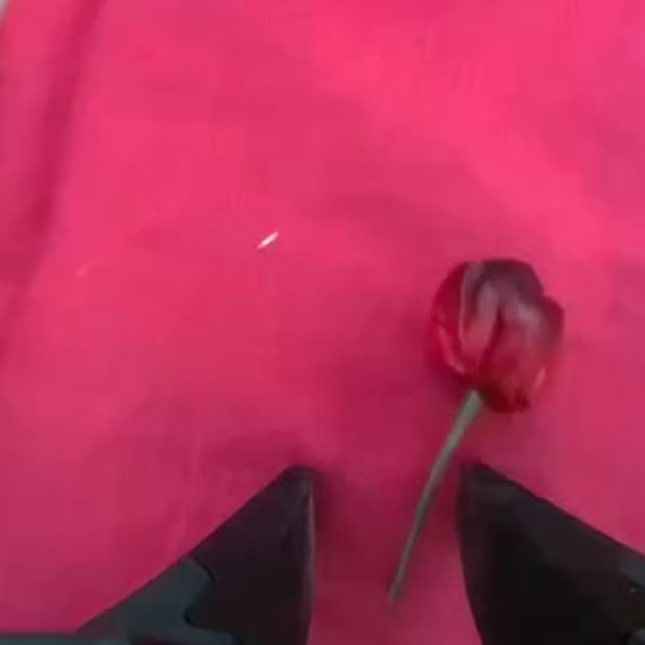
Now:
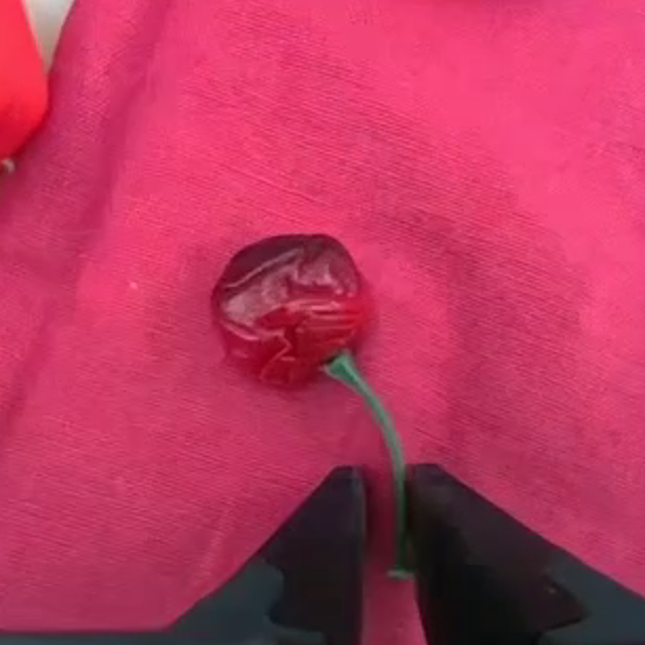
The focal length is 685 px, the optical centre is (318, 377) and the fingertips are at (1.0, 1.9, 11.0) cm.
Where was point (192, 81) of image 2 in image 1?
[129, 74]
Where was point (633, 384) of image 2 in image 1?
[597, 338]
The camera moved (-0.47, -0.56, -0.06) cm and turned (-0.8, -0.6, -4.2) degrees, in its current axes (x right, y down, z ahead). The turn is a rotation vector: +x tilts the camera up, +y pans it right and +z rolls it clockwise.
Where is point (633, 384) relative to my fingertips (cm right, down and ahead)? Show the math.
Match in image 1: (597, 338)
Lens distortion: small
With the camera's turn undone = (597, 338) rotated by (0.8, 0.6, 4.2) degrees = (608, 349)
Shift in y = 349 - 384 = -35 px
Pixels from centre = 349 - 377 = -28 px
Depth = (focal length * move down - pixels from centre * move ahead) / shift = (685 * (-0.56) - (-28) * (-0.06)) / (-35) = (-383.6 - 1.68) / (-35) = -385.28 / (-35) = 11.0 cm
Right of the camera = (x - centre x) * depth / focal length = (633 - 318) * 11.0 / 685 = 5.1 cm
Down from the camera = (y - centre y) * depth / focal length = (384 - 377) * 11.0 / 685 = 0.1 cm
Offset = (right, down, depth) - fingertips = (5.1, 0.1, 11.0) - (1.0, 1.9, 11.0) = (4.1, -1.8, 0.0) cm
Would closing now pinch that exact spot? maybe
